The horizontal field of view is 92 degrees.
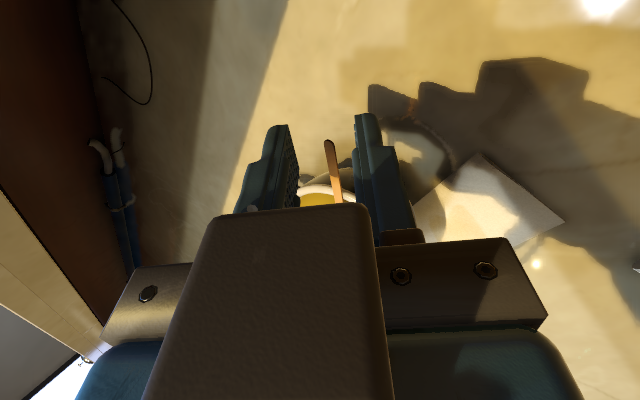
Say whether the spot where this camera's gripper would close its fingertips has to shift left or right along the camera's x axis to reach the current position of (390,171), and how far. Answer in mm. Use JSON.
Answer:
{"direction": "right", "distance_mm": 23}

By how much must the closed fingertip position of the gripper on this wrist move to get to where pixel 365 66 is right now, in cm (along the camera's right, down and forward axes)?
(2.7, -5.9, 4.5)

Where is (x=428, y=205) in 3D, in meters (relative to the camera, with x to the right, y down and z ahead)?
(0.082, 0.004, 0.233)

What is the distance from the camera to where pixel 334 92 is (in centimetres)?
22.4

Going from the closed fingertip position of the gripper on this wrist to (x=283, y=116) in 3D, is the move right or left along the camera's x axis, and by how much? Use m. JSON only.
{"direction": "left", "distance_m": 0.034}

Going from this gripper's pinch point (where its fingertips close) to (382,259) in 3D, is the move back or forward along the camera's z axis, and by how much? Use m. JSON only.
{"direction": "back", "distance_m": 0.084}

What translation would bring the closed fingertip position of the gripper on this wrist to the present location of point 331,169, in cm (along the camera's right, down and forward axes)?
(0.4, 1.2, 1.6)

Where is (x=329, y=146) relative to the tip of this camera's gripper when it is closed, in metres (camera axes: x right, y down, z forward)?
(0.002, 0.001, 0.002)

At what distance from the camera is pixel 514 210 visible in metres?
0.20

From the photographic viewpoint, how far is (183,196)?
0.47m

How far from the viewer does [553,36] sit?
0.473ft

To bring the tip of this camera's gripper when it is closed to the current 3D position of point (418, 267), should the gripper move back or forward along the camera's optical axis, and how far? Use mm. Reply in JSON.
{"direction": "back", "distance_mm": 87}

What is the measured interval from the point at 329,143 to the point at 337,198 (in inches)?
1.78

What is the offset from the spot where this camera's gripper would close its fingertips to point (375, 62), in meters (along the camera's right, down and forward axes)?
(0.033, -0.059, 0.040)

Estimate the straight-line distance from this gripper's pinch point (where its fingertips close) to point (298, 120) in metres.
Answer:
0.11

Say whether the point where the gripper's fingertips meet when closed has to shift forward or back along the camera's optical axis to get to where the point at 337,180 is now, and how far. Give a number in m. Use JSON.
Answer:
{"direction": "forward", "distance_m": 0.021}

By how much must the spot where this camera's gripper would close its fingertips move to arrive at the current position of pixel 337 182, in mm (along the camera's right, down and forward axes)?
(8, 19, 22)

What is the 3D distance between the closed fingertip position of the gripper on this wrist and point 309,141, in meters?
0.11
